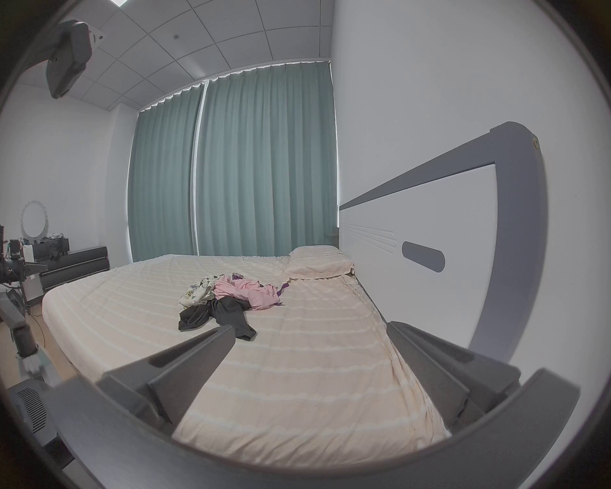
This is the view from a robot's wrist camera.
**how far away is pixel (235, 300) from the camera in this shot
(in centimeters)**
About 60cm.

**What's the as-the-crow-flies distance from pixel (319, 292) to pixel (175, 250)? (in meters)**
About 2.28m.

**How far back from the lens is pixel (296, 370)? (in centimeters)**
About 34cm.

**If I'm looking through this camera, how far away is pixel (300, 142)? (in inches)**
About 69in.

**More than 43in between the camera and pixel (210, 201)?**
Yep.

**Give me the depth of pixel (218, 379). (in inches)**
About 12in.

